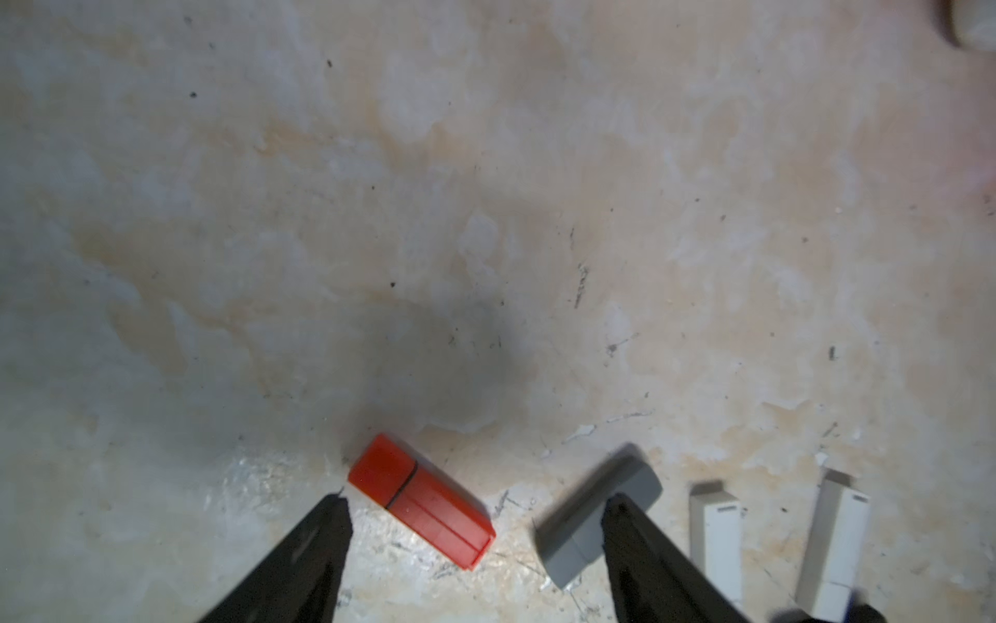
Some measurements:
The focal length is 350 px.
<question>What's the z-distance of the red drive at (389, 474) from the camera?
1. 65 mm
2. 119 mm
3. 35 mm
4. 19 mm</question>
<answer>2. 119 mm</answer>
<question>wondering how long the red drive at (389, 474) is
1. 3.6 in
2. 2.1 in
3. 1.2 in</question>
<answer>2. 2.1 in</answer>
